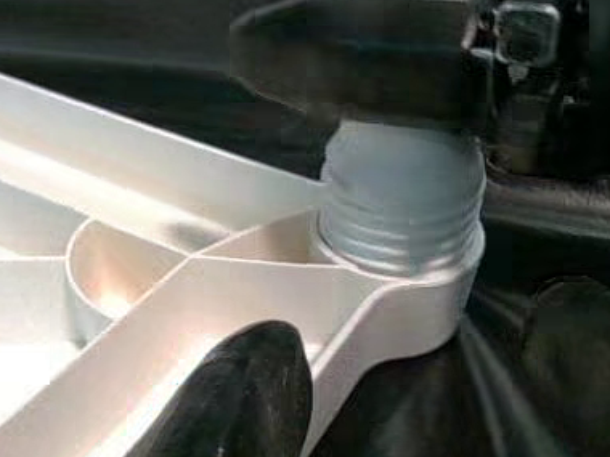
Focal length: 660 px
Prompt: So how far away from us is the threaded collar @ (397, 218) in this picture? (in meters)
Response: 0.173 meters

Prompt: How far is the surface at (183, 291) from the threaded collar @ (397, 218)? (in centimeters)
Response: 5.8 centimeters

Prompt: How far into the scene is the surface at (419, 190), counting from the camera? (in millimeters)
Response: 168 millimeters

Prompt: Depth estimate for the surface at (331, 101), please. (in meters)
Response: 0.144 meters

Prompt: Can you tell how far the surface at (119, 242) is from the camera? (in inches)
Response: 7.6 inches

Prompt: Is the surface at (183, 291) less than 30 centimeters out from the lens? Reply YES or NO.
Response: YES

